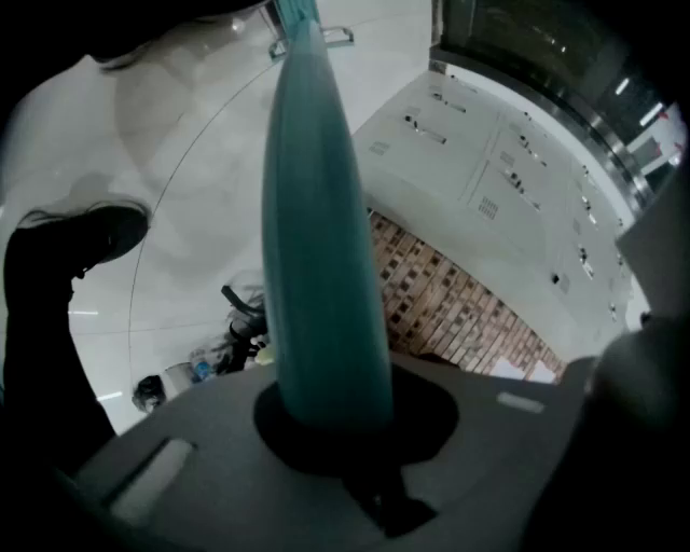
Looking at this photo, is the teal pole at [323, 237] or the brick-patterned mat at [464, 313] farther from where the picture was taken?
brick-patterned mat
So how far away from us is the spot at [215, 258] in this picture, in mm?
391
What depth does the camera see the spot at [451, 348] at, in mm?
730
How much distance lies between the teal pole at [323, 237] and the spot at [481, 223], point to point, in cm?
54.8
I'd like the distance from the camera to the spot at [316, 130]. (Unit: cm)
7.4
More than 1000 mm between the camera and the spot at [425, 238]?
No
